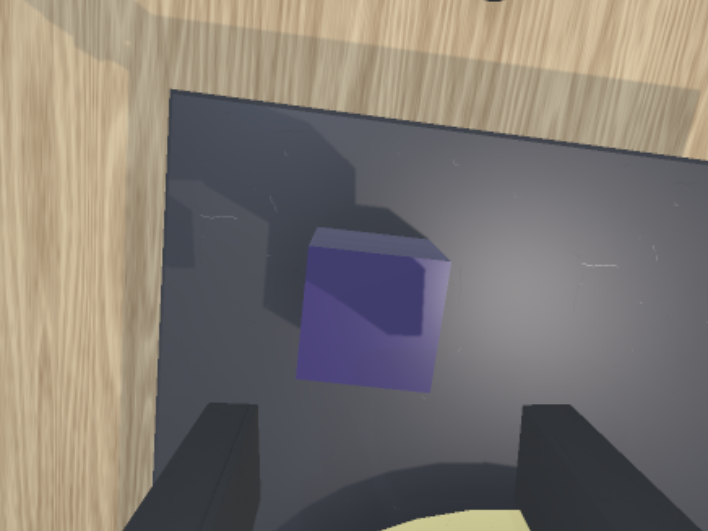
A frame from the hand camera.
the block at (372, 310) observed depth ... 16.3 cm
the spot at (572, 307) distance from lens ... 21.1 cm
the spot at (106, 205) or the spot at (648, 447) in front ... The spot at (648, 447)
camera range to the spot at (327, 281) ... 16.1 cm
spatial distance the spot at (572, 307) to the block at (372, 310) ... 9.9 cm
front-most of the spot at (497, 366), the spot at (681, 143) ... The spot at (497, 366)
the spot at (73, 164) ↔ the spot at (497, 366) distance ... 92.7 cm
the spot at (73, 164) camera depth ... 90.8 cm
